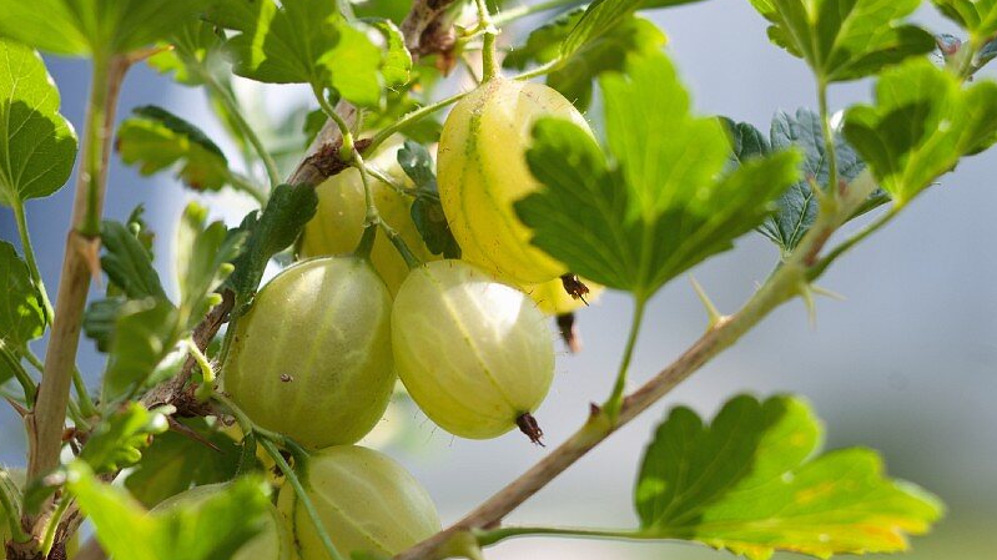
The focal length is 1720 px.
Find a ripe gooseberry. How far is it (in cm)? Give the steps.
Location: (496, 176)
Opposite edges: (496, 275), (498, 77)
Span in pixels = √((498 - 496)² + (275 - 77)²) = 198 px
True span ≈ 2.3 cm
Depth = focal length · true span / span in pixels = 1720 · 2.3 / 198 = 20.0 cm
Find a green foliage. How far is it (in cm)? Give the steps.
Location: (771, 487)
Opposite edges: (643, 464), (940, 514)
Span in pixels = √((940 - 643)² + (514 - 464)²) = 301 px
True span ≈ 3.0 cm
Depth = focal length · true span / span in pixels = 1720 · 3.0 / 301 = 17.1 cm
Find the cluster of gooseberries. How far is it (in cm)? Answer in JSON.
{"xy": [361, 361], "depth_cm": 20.3}
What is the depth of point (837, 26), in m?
0.183
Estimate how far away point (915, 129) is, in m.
0.175
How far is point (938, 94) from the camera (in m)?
0.172
